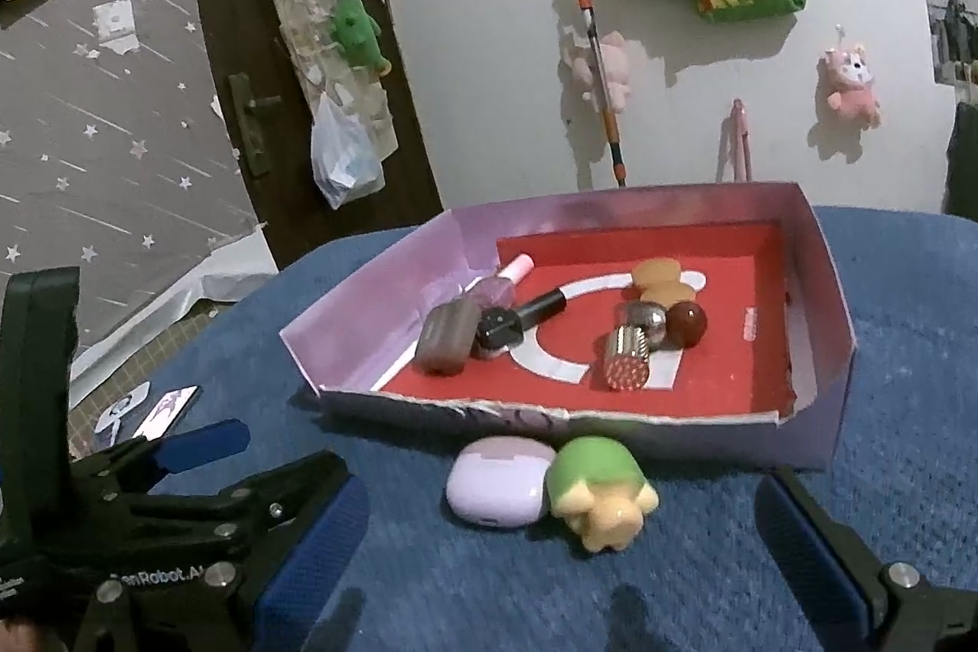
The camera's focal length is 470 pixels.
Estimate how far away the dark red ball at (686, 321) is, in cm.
28.4
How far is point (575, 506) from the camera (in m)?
0.172
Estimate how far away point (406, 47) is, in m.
1.339
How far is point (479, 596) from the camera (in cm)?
17.3
